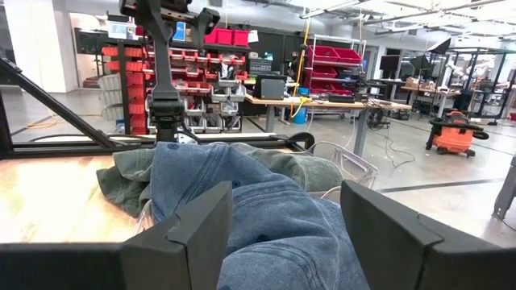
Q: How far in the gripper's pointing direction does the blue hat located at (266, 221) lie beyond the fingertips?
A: 104 millimeters
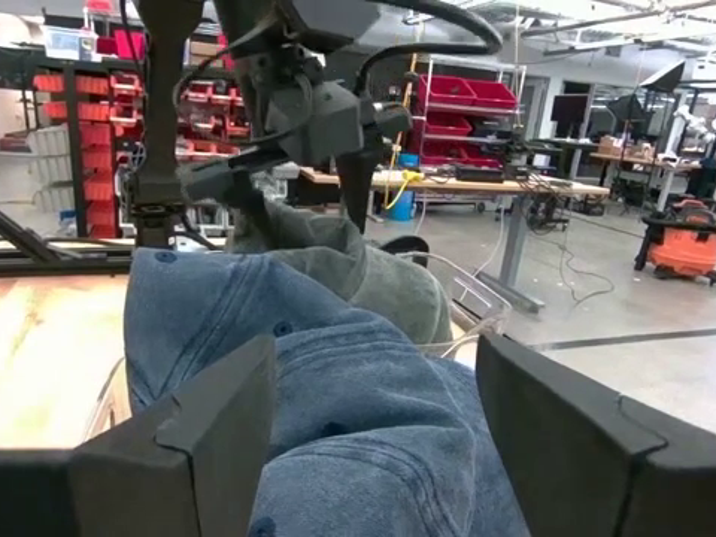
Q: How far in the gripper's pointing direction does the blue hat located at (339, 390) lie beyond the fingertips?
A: 69 millimeters
